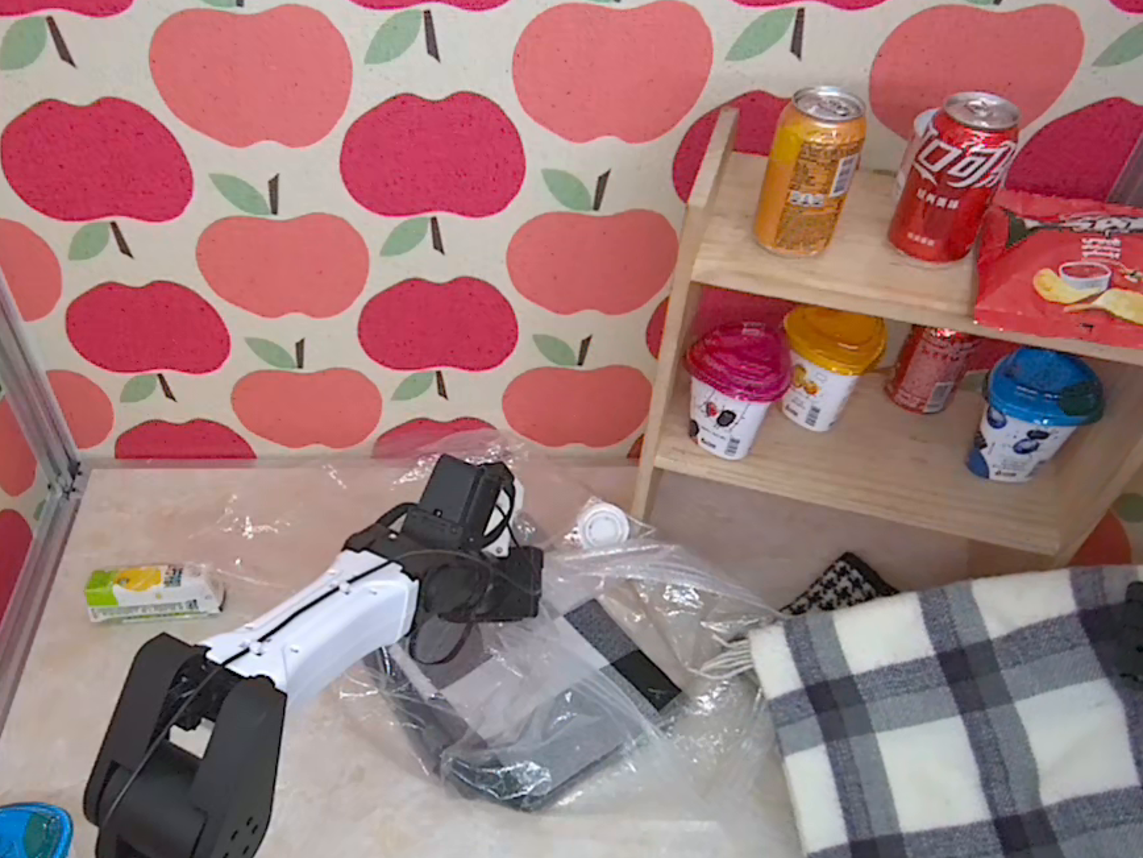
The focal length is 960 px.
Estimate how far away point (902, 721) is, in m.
0.816
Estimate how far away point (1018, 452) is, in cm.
88.3
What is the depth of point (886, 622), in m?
0.832
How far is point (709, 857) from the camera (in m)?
0.913
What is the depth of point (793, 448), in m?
0.959
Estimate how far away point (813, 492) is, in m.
0.926
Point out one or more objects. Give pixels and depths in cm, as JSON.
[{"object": "red can lower shelf", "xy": [926, 369], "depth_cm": 93.0}, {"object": "pink lid cup", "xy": [734, 369], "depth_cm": 86.8}, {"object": "yellow lid cup", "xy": [828, 349], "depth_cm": 89.5}]
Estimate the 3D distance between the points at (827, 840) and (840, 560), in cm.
36.3
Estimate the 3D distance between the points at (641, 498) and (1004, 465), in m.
0.337
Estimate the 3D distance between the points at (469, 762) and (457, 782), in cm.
2.1
